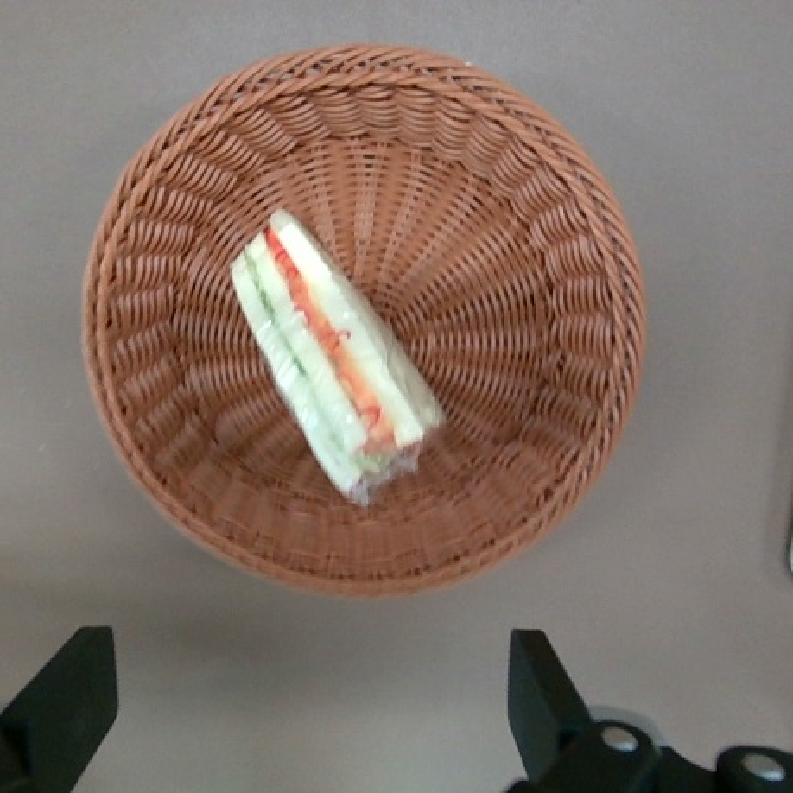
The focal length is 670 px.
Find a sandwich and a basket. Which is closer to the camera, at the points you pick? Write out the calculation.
Sandwich: at (332, 374), depth ≈ 30.5 cm
Basket: at (536, 227), depth ≈ 36.0 cm
Depths: 30.5 < 36.0
Closer: sandwich
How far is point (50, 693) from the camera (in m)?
0.12
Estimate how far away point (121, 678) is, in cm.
49.5
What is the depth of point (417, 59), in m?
0.30
